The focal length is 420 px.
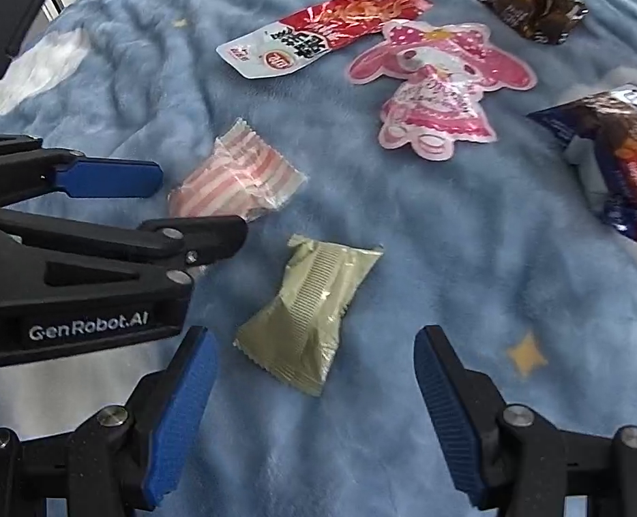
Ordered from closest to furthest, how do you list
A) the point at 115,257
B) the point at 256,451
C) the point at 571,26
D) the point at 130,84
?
the point at 115,257, the point at 256,451, the point at 571,26, the point at 130,84

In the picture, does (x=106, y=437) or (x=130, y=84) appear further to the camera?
(x=130, y=84)

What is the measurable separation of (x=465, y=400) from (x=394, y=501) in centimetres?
5.9

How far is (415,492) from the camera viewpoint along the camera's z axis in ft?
0.393

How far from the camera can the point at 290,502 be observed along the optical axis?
0.410 feet

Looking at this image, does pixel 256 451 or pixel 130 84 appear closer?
pixel 256 451

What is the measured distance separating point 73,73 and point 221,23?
5.95 inches

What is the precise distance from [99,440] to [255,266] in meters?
0.111

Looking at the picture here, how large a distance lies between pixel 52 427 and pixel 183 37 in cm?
27.0

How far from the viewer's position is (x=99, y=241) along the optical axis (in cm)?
11.0

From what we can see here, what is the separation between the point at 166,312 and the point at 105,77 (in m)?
0.261

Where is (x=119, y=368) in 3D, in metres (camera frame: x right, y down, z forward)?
(-0.085, 0.049, 0.163)

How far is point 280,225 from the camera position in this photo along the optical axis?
0.590 ft

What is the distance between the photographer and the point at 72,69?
306 millimetres

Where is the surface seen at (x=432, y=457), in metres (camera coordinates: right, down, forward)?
(0.037, 0.067, 0.125)

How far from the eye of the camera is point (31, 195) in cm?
14.8

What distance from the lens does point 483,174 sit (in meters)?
0.169

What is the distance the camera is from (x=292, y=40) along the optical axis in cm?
23.4

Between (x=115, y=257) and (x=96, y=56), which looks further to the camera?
(x=96, y=56)

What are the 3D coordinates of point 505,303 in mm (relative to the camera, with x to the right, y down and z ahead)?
(69, 18, 145)

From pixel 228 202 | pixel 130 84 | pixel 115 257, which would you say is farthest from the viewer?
pixel 130 84

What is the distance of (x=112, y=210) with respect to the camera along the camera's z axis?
0.659 feet

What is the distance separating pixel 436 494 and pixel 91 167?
188 mm
